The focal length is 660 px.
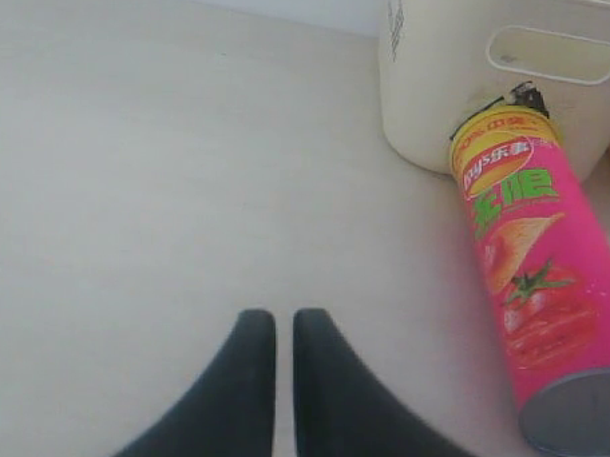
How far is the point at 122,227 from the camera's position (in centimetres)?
37.8

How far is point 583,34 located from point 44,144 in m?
0.339

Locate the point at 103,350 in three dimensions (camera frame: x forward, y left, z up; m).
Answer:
(0.312, 0.095, -0.058)

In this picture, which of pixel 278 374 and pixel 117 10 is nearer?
pixel 278 374

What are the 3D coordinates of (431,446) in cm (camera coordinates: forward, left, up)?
(6.9, -1.3, -2.2)

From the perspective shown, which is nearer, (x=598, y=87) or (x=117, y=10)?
(x=598, y=87)

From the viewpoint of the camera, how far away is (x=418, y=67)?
0.439 metres

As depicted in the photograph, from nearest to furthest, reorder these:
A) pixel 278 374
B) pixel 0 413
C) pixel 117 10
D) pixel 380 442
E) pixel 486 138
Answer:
1. pixel 380 442
2. pixel 278 374
3. pixel 0 413
4. pixel 486 138
5. pixel 117 10

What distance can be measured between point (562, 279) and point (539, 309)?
0.018 metres

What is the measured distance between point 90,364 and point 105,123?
0.206 m

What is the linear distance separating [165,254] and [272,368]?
287 mm

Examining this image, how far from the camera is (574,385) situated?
279mm

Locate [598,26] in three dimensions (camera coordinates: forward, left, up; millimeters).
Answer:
(383, -169, 117)

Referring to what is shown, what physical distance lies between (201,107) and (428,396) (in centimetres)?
27.9

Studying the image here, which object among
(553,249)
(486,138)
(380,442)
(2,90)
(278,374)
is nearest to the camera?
(380,442)

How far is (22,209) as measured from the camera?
1.229 feet

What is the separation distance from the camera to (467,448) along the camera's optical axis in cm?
30.9

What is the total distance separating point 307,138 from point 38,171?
0.620 ft

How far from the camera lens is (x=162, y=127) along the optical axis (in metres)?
0.465

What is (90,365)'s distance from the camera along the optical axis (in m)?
0.305

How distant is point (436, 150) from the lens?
0.460 metres

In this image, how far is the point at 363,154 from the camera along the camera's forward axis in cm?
48.3

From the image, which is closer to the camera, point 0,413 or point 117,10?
point 0,413
